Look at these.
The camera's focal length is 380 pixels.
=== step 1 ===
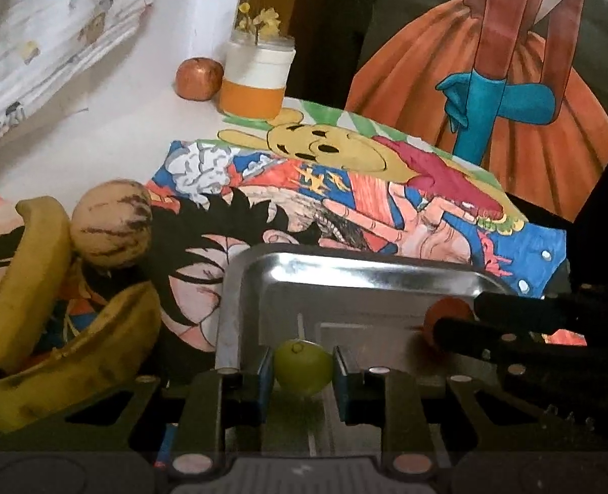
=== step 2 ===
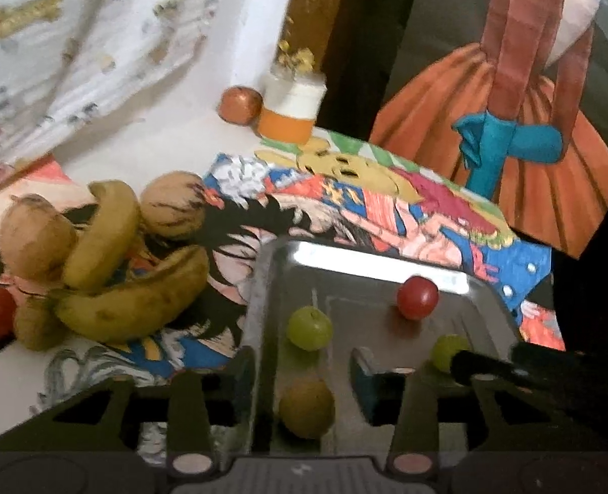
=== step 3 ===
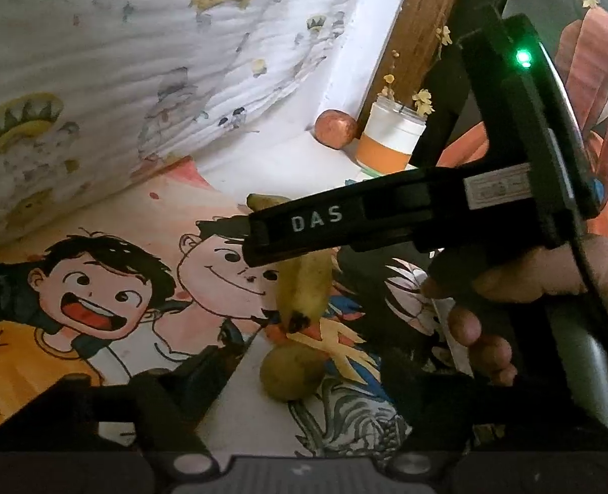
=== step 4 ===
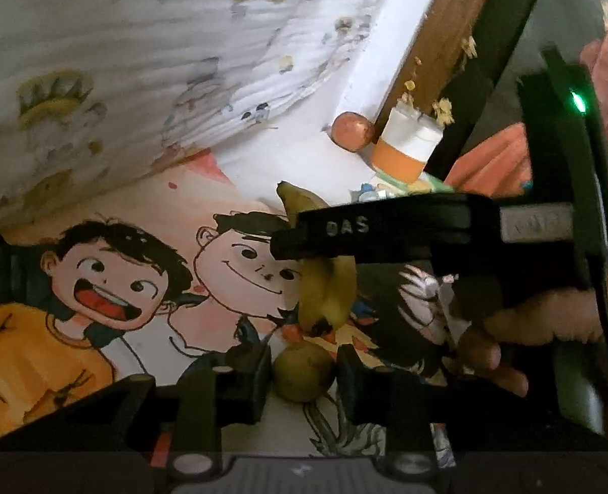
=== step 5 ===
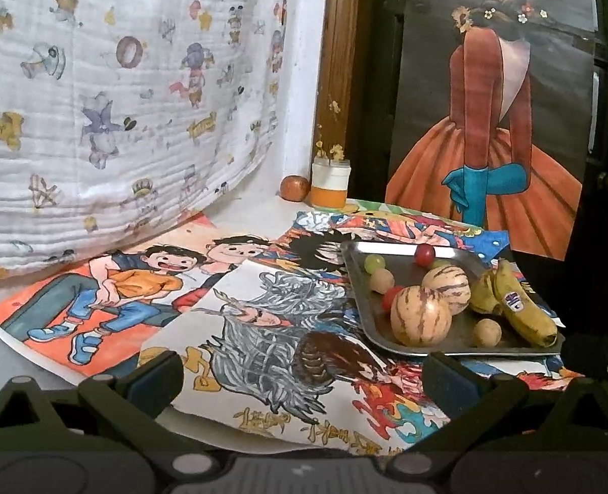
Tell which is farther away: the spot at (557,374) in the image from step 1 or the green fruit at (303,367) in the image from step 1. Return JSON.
{"answer": "green fruit at (303,367) in the image from step 1"}
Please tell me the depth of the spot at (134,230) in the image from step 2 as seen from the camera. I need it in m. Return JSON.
{"answer_m": 0.232}
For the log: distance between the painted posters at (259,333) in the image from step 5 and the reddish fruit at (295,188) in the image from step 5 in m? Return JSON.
{"answer_m": 0.575}
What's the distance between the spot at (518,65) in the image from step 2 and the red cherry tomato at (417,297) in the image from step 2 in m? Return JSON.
{"answer_m": 0.652}
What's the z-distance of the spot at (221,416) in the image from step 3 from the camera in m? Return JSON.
{"answer_m": 0.137}
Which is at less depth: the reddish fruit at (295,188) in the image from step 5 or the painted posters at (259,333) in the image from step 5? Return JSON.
{"answer": "painted posters"}
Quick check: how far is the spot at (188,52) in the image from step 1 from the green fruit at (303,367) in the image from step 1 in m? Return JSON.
{"answer_m": 0.504}
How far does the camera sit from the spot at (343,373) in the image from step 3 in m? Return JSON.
{"answer_m": 0.182}
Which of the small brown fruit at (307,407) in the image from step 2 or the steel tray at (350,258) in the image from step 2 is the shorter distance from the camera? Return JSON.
{"answer": "small brown fruit"}
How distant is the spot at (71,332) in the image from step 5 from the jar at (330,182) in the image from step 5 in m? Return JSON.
{"answer_m": 0.612}
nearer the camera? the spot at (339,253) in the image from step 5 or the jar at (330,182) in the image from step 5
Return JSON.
{"answer": "spot at (339,253) in the image from step 5"}
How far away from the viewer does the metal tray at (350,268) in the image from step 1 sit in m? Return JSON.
{"answer_m": 0.233}
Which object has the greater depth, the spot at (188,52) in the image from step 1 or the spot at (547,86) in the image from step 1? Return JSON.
{"answer": "spot at (547,86) in the image from step 1"}
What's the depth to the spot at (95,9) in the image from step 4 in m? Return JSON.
{"answer_m": 0.103}
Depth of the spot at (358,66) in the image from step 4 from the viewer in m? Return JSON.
{"answer_m": 0.571}
